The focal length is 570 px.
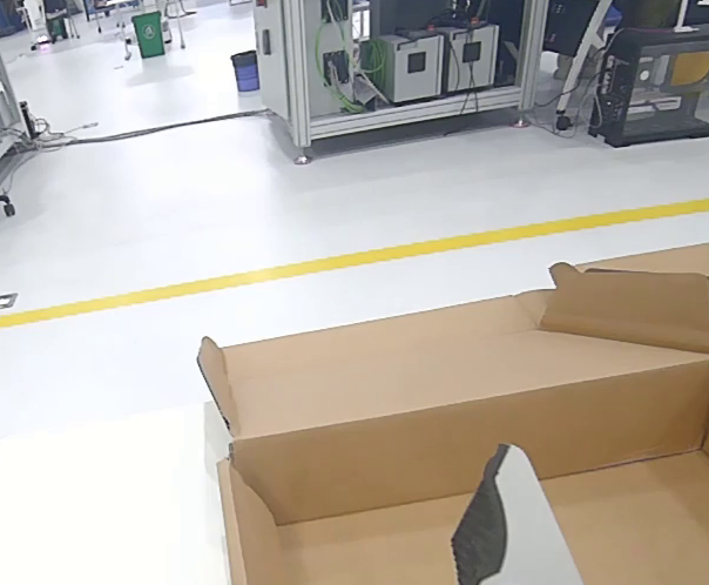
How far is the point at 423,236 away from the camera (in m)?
2.341

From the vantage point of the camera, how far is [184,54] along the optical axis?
17.567 ft

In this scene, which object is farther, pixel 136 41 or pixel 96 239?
pixel 136 41

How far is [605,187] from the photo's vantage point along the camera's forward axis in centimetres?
263.6

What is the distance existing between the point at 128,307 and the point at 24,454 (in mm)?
1624

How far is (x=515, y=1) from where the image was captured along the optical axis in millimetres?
3383

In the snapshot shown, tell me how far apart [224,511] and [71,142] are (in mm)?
4132

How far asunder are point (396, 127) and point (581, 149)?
3.060ft

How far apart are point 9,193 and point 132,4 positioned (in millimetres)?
4054

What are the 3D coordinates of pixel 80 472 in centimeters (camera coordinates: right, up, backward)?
(-21.1, -13.7, -39.5)

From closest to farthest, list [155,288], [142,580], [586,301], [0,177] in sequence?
[142,580], [586,301], [155,288], [0,177]

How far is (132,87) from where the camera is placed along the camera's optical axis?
15.373 ft

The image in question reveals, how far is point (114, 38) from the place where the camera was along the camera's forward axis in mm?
6111

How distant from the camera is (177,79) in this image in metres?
4.726

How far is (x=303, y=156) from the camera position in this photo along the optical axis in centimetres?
311.0

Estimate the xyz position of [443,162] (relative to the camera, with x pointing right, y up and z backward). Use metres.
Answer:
(0.384, 0.577, -2.946)

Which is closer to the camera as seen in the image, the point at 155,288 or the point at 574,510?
the point at 574,510

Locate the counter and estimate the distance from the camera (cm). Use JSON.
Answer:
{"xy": [102, 565], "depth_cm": 32.5}
